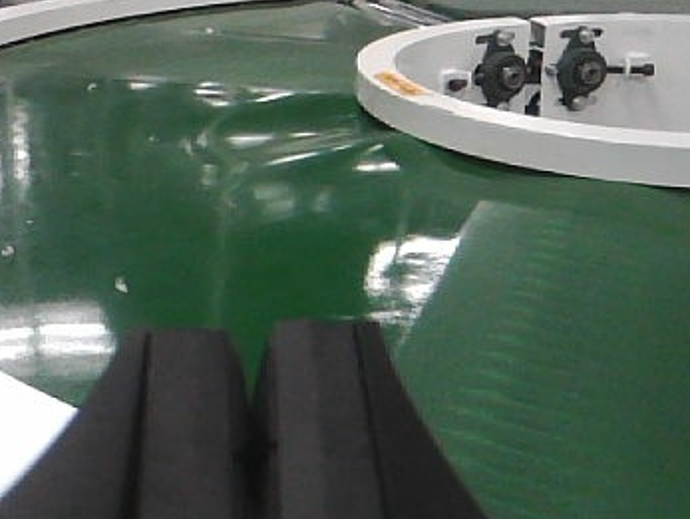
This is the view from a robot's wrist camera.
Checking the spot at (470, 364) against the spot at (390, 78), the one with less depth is the spot at (470, 364).
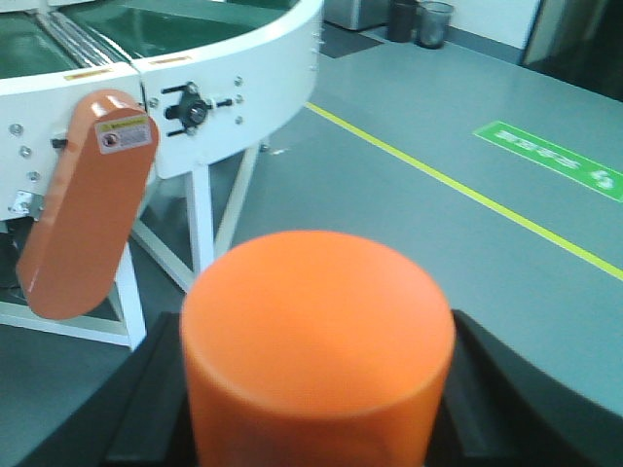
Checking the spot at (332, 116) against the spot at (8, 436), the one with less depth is the spot at (8, 436).
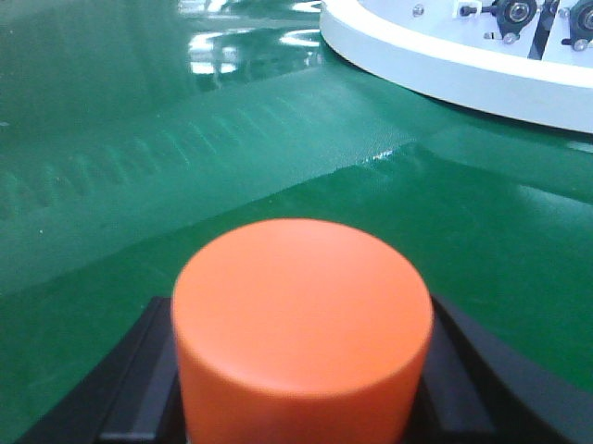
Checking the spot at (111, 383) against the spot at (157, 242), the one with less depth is the spot at (111, 383).
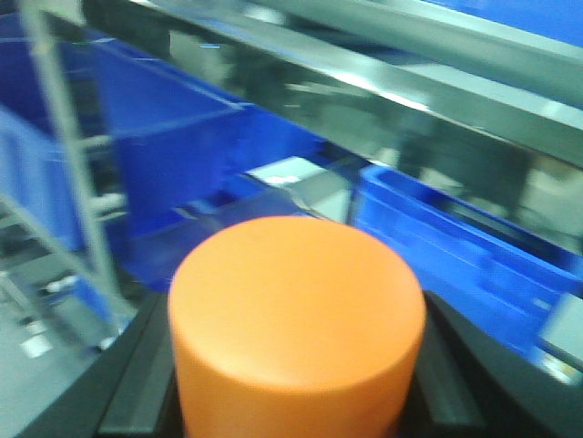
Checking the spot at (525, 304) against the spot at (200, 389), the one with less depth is the spot at (200, 389).
